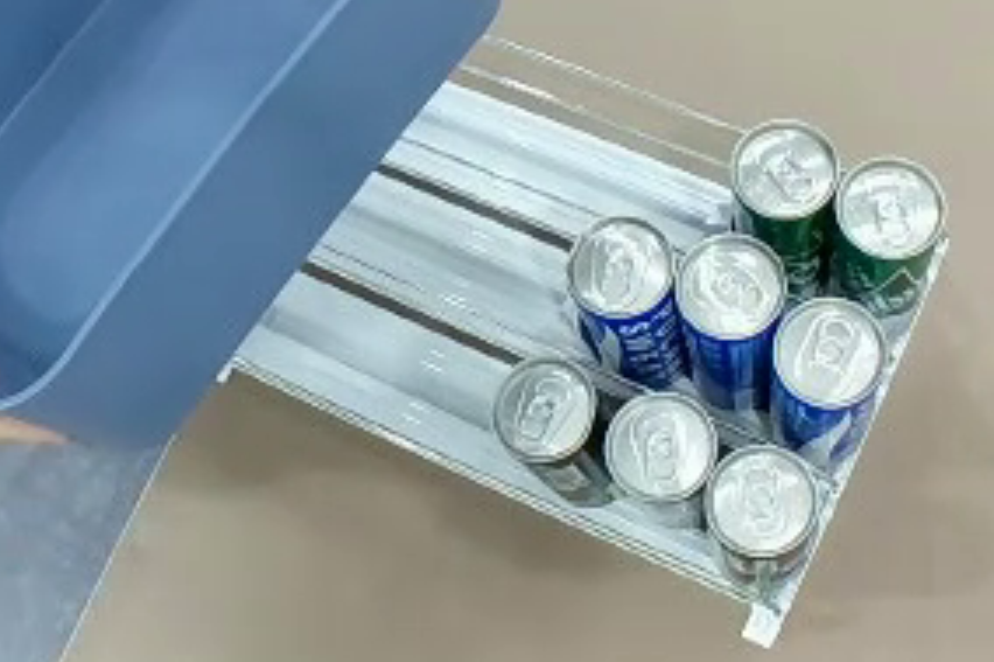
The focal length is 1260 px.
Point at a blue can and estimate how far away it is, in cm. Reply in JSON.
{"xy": [617, 267], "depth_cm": 58.5}
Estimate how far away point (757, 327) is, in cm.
56.4
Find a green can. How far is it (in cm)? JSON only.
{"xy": [782, 162], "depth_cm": 58.6}
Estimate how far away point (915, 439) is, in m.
0.683
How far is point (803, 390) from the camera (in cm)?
55.5
